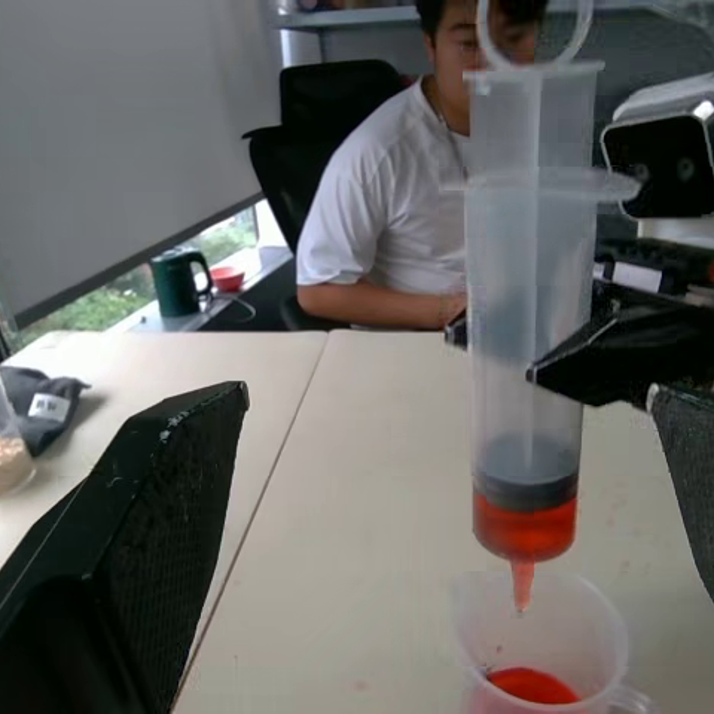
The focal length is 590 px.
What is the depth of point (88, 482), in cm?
6.7
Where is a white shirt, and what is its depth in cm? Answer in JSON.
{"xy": [386, 223], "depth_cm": 101.3}
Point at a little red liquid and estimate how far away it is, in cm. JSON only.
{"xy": [537, 687], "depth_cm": 28.3}
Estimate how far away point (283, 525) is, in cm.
45.3
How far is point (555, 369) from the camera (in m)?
0.172
